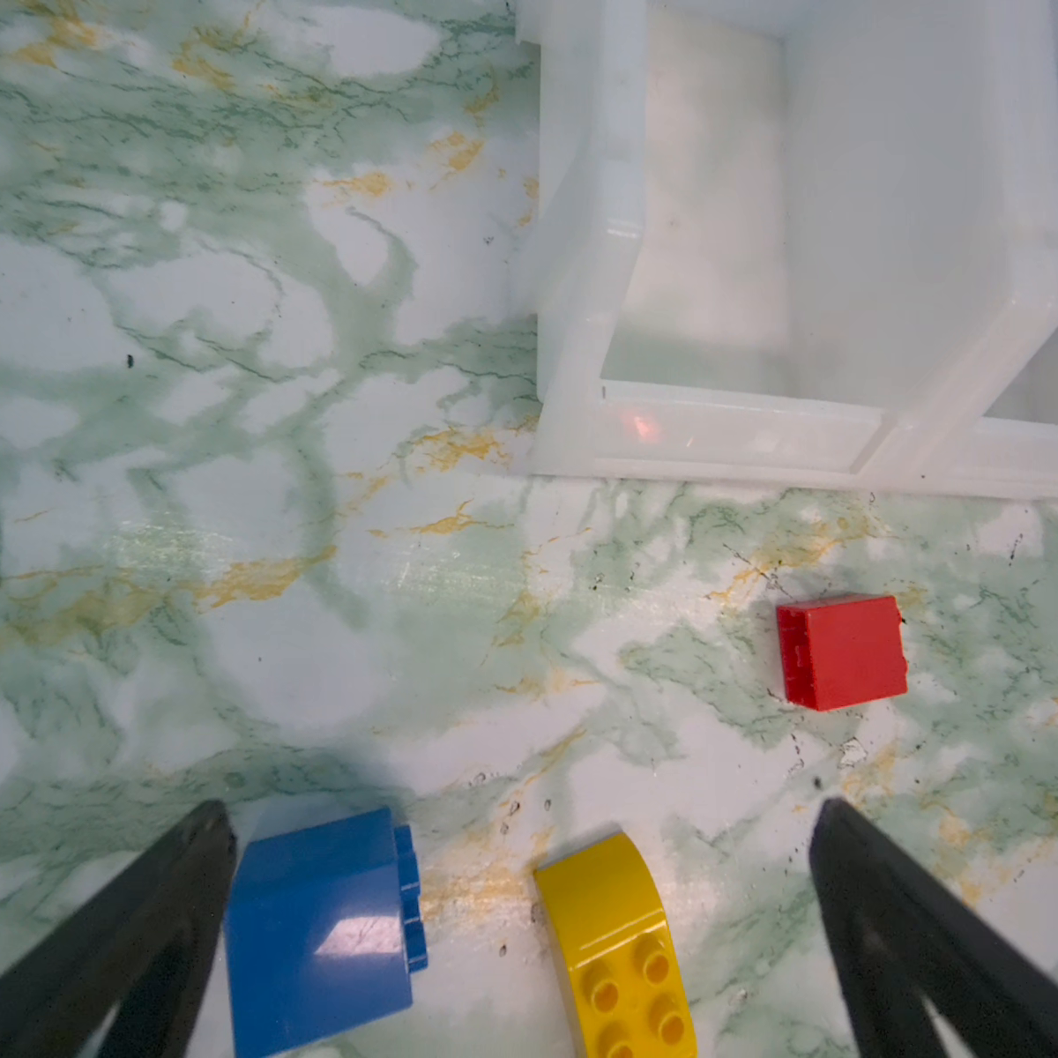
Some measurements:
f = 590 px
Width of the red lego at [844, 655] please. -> 4.1 cm
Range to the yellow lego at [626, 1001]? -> 16.6 cm
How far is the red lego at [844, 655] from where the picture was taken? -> 20.1 cm
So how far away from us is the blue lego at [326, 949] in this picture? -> 13.7 cm
